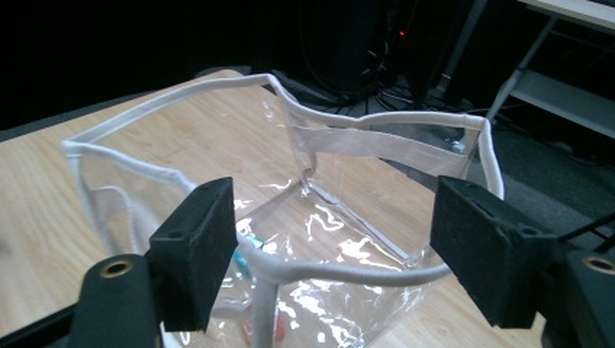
The actual distance between the spot at pixel <208, 121> and the spot at pixel <562, 54> is close to 179 centimetres.
From where the picture was taken, the spot at pixel <86, 157> is about 21 centimetres away.
The spot at pixel <208, 121> appears at a camera distance of 52 centimetres.
Comparing how far the spot at pixel <562, 54> and the spot at pixel <388, 38> are from the camera, the nearer is the spot at pixel <562, 54>.
Looking at the spot at pixel <554, 229> and the spot at pixel <390, 102>, the camera sits closer to the spot at pixel <554, 229>.
The distance from the spot at pixel <86, 157> to the spot at pixel <388, 38> is 190 centimetres.
